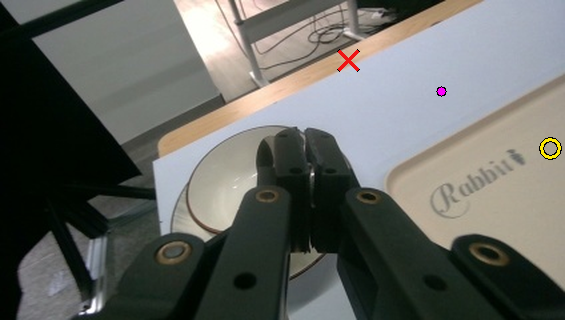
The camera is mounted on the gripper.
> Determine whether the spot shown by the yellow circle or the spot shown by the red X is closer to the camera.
spot shown by the yellow circle
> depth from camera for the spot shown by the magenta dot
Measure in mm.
358
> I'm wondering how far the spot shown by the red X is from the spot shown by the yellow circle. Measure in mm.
336
